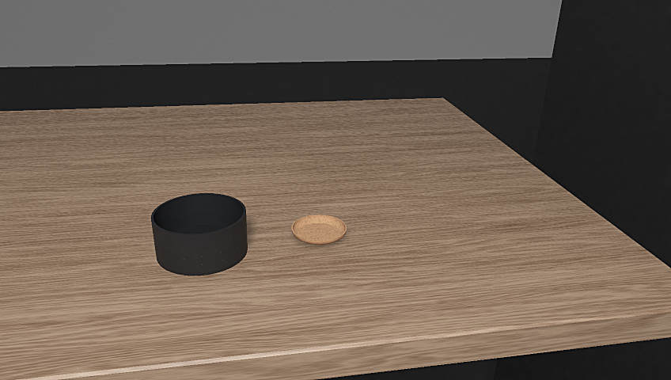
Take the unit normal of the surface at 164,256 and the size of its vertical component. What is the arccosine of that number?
89 deg
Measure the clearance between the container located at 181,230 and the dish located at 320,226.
4.3cm
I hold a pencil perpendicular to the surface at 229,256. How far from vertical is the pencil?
89 deg
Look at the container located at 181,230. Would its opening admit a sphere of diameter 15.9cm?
No
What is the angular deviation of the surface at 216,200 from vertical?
0 deg
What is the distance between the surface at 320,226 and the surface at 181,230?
13.3cm
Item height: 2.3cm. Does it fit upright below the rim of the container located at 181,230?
Yes
